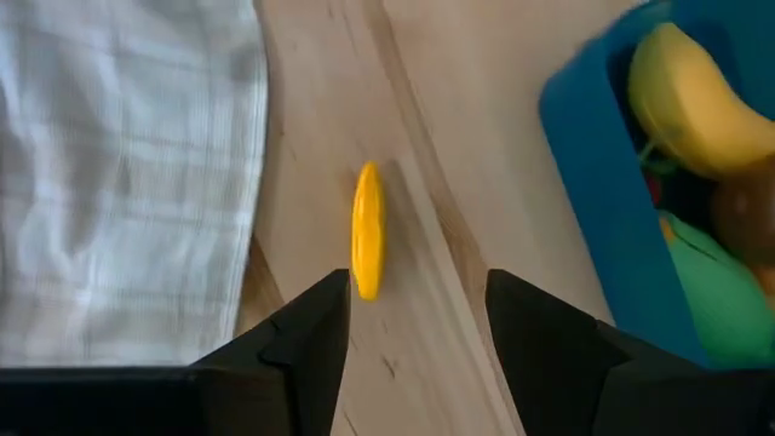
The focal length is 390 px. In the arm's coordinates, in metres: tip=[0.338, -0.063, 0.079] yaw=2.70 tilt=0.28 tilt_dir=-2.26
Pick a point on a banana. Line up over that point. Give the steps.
Banana: pixel (696, 102)
Spot straight below the gripper: (398, 245)
Offset right in the image ≈ 0.130 m
Offset up in the image ≈ 0.066 m
Image right, in the arm's axes = (cos(yaw), sin(yaw)) = (cos(2.70), sin(2.70)) = (-0.904, 0.427)
Image up, in the arm's axes = (-sin(yaw), cos(yaw)) = (-0.427, -0.904)
Move = offset right × image right + offset up × image up = 0.130 × (-0.904, 0.427) + 0.066 × (-0.427, -0.904) = (-0.146, -0.004) m
Goal = tip + move = (0.338, -0.063) + (-0.146, -0.004) = (0.192, -0.067) m
Distance to move = √((-0.146)² + (-0.004)²) = 0.146 m
Lined up before the move (within 0.02 m)? 0.146 ≥ 0.02, so no
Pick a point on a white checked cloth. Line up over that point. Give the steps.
White checked cloth: pixel (122, 171)
Spot straight below the gripper: (398, 245)
Offset right in the image ≈ -0.131 m
Offset up in the image ≈ 0.038 m
Image right, in the arm's axes = (cos(yaw), sin(yaw)) = (cos(2.70), sin(2.70)) = (-0.904, 0.427)
Image up, in the arm's axes = (-sin(yaw), cos(yaw)) = (-0.427, -0.904)
Move = offset right × image right + offset up × image up = -0.131 × (-0.904, 0.427) + 0.038 × (-0.427, -0.904) = (0.102, -0.090) m
Goal = tip + move = (0.338, -0.063) + (0.102, -0.090) = (0.440, -0.153) m
Distance to move = √(0.102² + (-0.090)²) = 0.136 m
Lined up before the move (within 0.02 m)? 0.136 ≥ 0.02, so no
